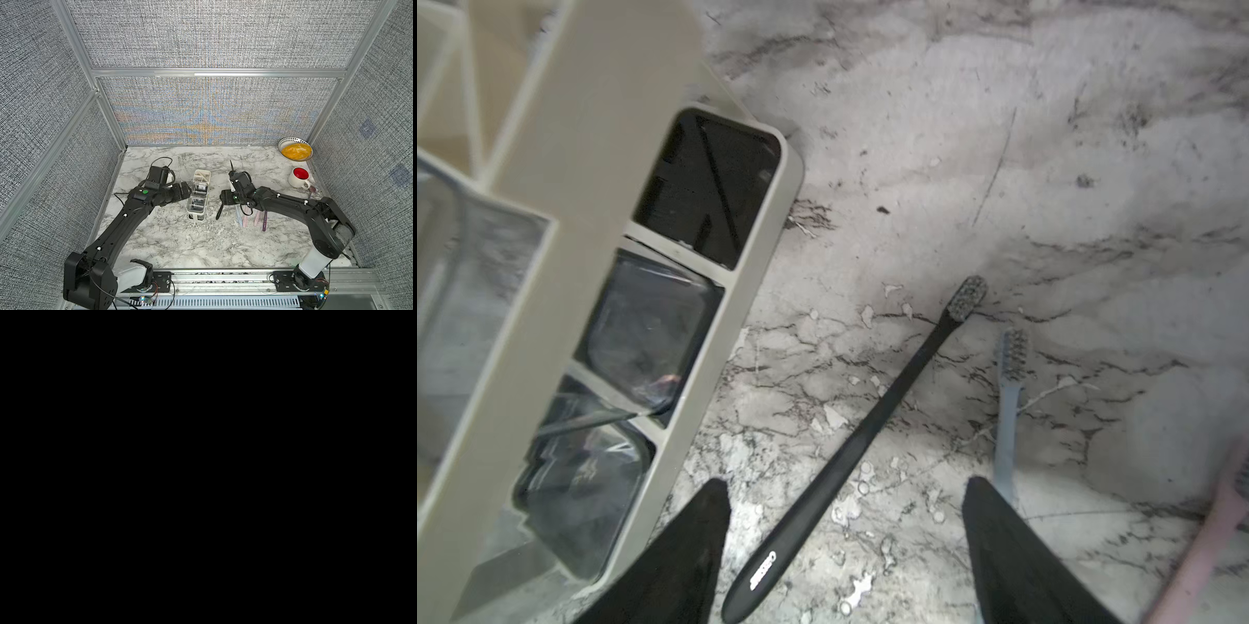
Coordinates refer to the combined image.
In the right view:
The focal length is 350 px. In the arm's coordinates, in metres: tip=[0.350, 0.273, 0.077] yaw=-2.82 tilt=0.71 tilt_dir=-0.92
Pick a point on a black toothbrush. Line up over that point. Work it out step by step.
Black toothbrush: pixel (863, 433)
Spot straight below the gripper: (887, 453)
Error right in the picture ≈ -0.011 m
Error up in the picture ≈ 0.008 m
Picture right, in the arm's axes = (cos(yaw), sin(yaw)) = (cos(-2.82), sin(-2.82)) = (-0.949, -0.316)
Picture up, in the arm's axes = (-sin(yaw), cos(yaw)) = (0.316, -0.949)
Move = error right × picture right + error up × picture up = -0.011 × (-0.949, -0.316) + 0.008 × (0.316, -0.949) = (0.013, -0.004) m
New position = tip + move = (0.350, 0.273) + (0.013, -0.004) = (0.363, 0.269) m
Distance to move = √(0.013² + (-0.004)²) = 0.014 m
Lined up before the move (within 0.02 m)? 0.014 < 0.02, so yes
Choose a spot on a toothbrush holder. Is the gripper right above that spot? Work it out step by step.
Toothbrush holder: pixel (603, 107)
Spot straight below the gripper: (887, 453)
Error right in the picture ≈ -0.061 m
Error up in the picture ≈ 0.097 m
Picture right, in the arm's axes = (cos(yaw), sin(yaw)) = (cos(-2.82), sin(-2.82)) = (-0.949, -0.316)
Picture up, in the arm's axes = (-sin(yaw), cos(yaw)) = (0.316, -0.949)
Move = error right × picture right + error up × picture up = -0.061 × (-0.949, -0.316) + 0.097 × (0.316, -0.949) = (0.089, -0.073) m
New position = tip + move = (0.350, 0.273) + (0.089, -0.073) = (0.439, 0.200) m
Distance to move = √(0.089² + (-0.073)²) = 0.115 m
Lined up (within 0.02 m)? 0.115 ≥ 0.02, so no
